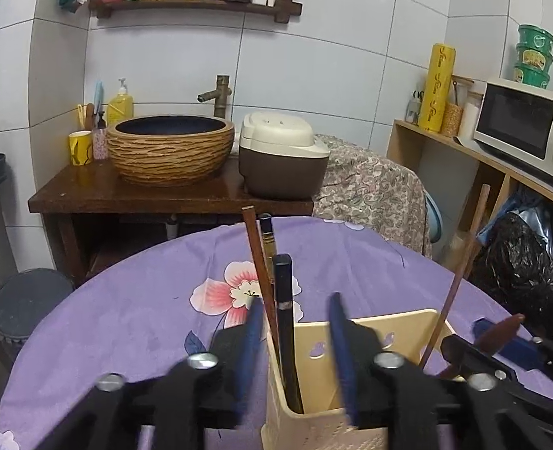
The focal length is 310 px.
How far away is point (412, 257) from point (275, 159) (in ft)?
1.22

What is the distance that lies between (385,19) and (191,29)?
30.27 inches

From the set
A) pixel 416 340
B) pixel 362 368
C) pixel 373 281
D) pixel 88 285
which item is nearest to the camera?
pixel 362 368

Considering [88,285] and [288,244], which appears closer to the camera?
[88,285]

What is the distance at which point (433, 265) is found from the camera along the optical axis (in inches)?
21.77

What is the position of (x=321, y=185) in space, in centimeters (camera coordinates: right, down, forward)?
(12.0, -10.7, 82.4)

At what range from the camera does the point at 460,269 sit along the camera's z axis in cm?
20.6

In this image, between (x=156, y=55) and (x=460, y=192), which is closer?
(x=156, y=55)

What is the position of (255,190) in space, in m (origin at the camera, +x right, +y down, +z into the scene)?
(-0.052, -0.087, 0.775)

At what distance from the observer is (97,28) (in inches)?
32.23

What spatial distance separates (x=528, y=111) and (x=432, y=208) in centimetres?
52.0

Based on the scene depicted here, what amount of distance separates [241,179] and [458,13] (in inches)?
47.34

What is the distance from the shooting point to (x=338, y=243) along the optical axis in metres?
0.58

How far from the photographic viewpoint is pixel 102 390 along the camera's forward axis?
2.54 inches

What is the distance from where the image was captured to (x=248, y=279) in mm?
475

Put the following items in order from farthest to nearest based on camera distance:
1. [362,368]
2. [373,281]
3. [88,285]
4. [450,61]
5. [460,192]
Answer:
[460,192]
[450,61]
[373,281]
[88,285]
[362,368]

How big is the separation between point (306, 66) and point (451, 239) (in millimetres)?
882

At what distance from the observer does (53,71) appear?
2.168 feet

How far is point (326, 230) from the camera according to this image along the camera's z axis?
24.01 inches

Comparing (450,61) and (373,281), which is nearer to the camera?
(373,281)

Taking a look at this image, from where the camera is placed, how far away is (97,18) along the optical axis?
2.620ft

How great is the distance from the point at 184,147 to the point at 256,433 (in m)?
0.63

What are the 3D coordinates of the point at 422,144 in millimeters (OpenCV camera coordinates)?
(675, -378, 1286)
